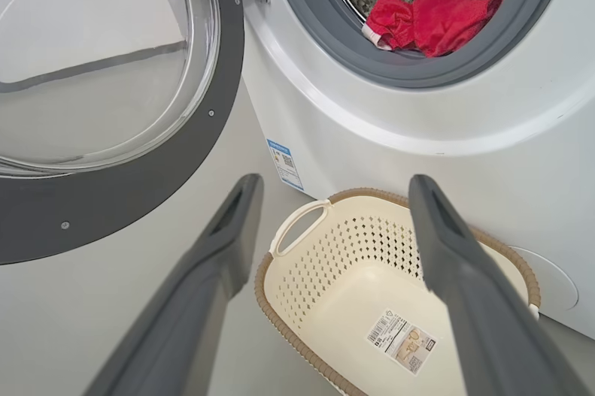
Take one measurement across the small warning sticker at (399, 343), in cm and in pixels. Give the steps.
Actual span ≈ 5.3 cm
Edge pixels: (390, 357), (412, 325)
Span in the image = √((412 - 390)² + (357 - 325)²) = 39 px
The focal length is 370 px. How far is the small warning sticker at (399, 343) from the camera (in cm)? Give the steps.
Distance from the camera = focal length · actual span / span in the image = 370 · 5.3 / 39 = 50.3 cm
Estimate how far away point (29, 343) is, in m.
0.613
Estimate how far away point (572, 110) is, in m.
0.301
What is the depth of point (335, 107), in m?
0.534
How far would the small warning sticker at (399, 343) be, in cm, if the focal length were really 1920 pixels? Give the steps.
Distance from the camera = focal length · actual span / span in the image = 1920 · 5.3 / 39 = 260.9 cm
